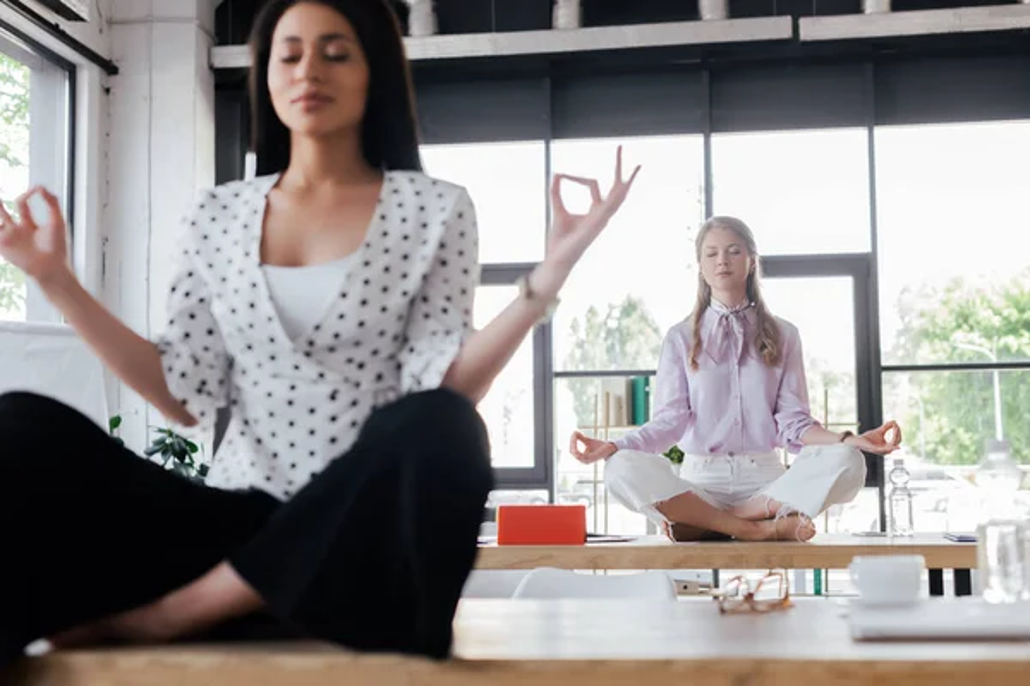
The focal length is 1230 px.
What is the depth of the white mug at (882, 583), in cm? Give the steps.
Edges: (849, 569), (924, 569)
Real size ≈ 10.4 cm
Size in the image = 924 − 849 = 75 px
Distance = focal length × real size ÷ size in the image = 1230 × 10.4 ÷ 75 = 170.6 cm
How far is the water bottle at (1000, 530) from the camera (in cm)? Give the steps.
Edges: (1004, 440), (1003, 601)
Real size ≈ 25.9 cm
Size in the image = √((1004 − 1003)² + (601 − 440)²) = 161 px
Distance = focal length × real size ÷ size in the image = 1230 × 25.9 ÷ 161 = 197.9 cm
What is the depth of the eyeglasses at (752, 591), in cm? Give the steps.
Edges: (713, 597), (789, 589)
Real size ≈ 11.4 cm
Size in the image = √((789 − 713)² + (597 − 589)²) = 76 px
Distance = focal length × real size ÷ size in the image = 1230 × 11.4 ÷ 76 = 184.5 cm
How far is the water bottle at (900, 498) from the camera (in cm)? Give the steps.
Edges: (900, 450), (899, 536)
Real size ≈ 29.3 cm
Size in the image = √((900 − 899)² + (536 − 450)²) = 86 px
Distance = focal length × real size ÷ size in the image = 1230 × 29.3 ÷ 86 = 419.1 cm
